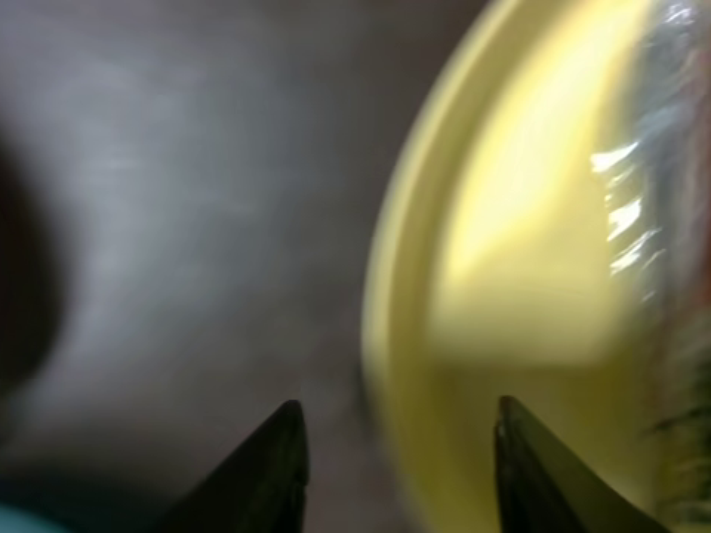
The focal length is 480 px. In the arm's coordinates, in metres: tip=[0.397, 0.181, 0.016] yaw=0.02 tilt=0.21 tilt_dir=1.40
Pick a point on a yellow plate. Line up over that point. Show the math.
Yellow plate: pixel (499, 305)
Spot straight below the gripper: (386, 384)
Error right in the image ≈ 0.024 m
Error up in the image ≈ 0.023 m
Image right, in the arm's axes = (cos(yaw), sin(yaw)) = (cos(0.02), sin(0.02)) = (1.000, 0.020)
Image up, in the arm's axes = (-sin(yaw), cos(yaw)) = (-0.020, 1.000)
Move = error right · image right + error up · image up = 0.024 · (1.000, 0.020) + 0.023 · (-0.020, 1.000) = (0.024, 0.023) m
Target = tip + move = (0.397, 0.181) + (0.024, 0.023) = (0.421, 0.204) m
Length of the move = √(0.024² + 0.023²) = 0.033 m
Already lined up (within 0.02 m)? 0.033 ≥ 0.02, so no
